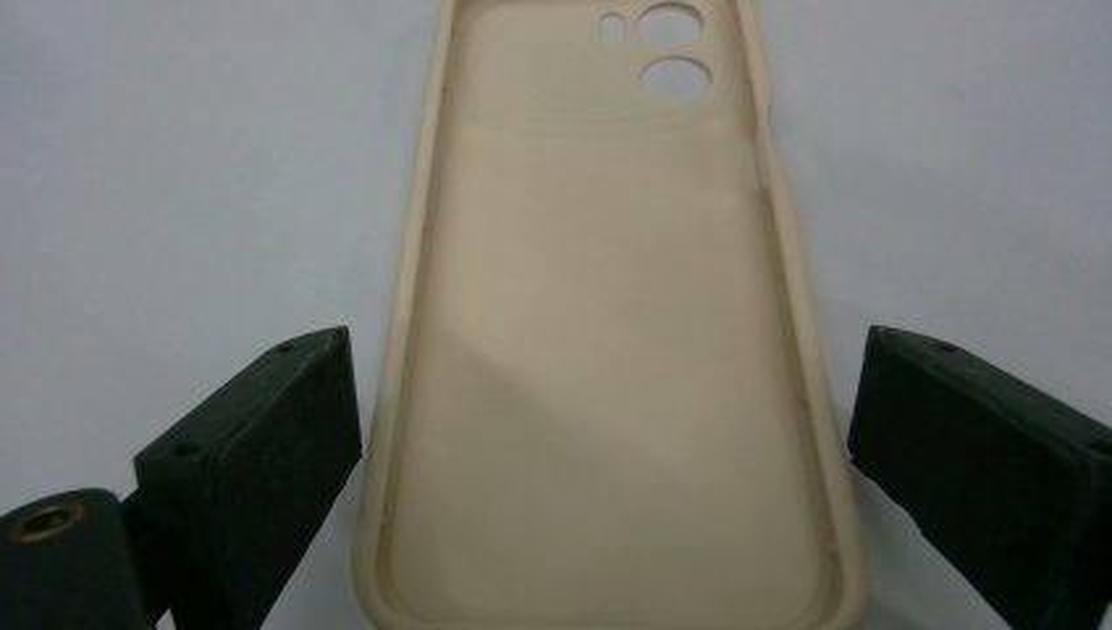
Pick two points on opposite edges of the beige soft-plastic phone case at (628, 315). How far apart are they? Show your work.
Actual size ≈ 10.0 cm
Endpoints: (392, 315), (814, 315)
Size in the image = 814 - 392 = 422 px
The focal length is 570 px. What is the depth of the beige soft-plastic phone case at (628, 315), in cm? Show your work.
Distance from the camera = focal length × actual size / size in the image = 570 × 10.0 / 422 = 13.5 cm
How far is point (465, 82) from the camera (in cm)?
19.1
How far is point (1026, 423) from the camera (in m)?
0.065
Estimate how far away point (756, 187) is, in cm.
16.3
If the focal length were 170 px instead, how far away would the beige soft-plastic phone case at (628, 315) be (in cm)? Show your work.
Distance from the camera = focal length × actual size / size in the image = 170 × 10.0 / 422 = 4.0 cm
